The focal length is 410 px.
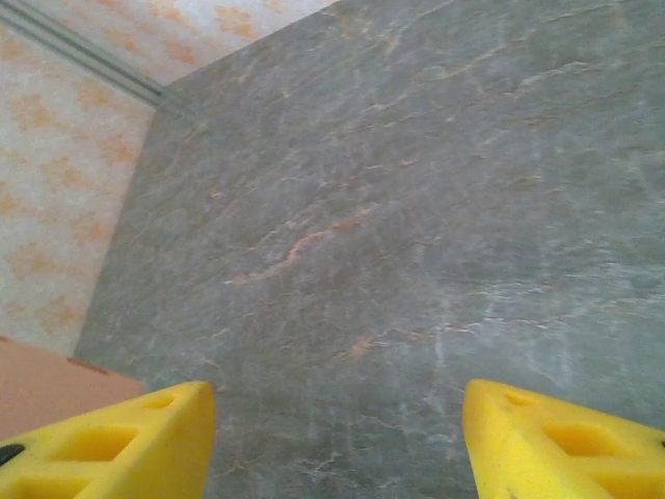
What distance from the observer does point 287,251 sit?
14.43 inches

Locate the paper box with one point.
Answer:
[42, 383]

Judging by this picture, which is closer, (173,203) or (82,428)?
(82,428)

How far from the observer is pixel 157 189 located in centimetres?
59.8

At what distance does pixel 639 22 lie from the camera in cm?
22.7

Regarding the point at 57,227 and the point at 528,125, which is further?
the point at 57,227

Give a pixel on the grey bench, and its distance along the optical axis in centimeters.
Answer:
(416, 208), 29.0 centimeters

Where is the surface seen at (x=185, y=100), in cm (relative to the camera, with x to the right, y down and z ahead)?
(-23.5, -22.7, 62.8)

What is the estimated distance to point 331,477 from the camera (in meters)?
0.270

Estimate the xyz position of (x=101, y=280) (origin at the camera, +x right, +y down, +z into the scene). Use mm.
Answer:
(-374, 54, 640)

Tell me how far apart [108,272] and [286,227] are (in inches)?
15.90

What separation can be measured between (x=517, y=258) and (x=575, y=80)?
0.113 metres

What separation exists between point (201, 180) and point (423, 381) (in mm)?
388

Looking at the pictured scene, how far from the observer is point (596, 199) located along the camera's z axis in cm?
21.5

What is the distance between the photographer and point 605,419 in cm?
7.1

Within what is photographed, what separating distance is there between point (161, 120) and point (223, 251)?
0.364 metres

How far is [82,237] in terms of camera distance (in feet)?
2.163

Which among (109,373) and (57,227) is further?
(57,227)

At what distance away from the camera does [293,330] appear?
333 mm
